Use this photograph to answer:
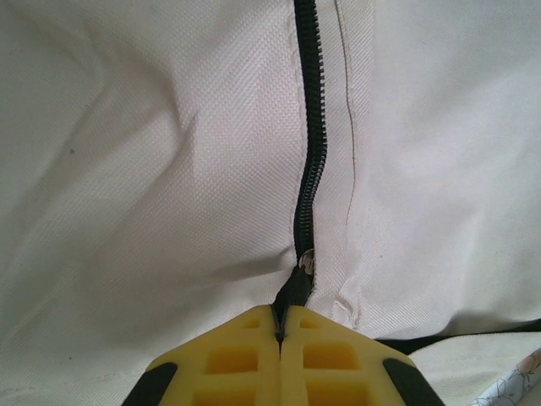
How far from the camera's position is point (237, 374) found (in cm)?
6.0

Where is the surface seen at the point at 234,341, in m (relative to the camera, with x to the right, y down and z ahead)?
(-0.009, 0.030, 0.072)

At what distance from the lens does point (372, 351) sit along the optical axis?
6.7 cm

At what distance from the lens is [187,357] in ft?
0.216

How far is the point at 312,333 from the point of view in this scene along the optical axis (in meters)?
0.074

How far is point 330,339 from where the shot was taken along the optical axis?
7.2 cm

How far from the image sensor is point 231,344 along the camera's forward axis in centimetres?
7.1

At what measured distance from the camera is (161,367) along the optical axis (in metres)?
0.062

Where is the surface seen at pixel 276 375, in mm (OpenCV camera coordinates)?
(1, 31, 59)

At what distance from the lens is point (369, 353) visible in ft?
0.215

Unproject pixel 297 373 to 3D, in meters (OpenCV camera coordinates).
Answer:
(0.004, 0.031, 0.060)

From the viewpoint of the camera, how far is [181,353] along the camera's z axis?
0.220 ft
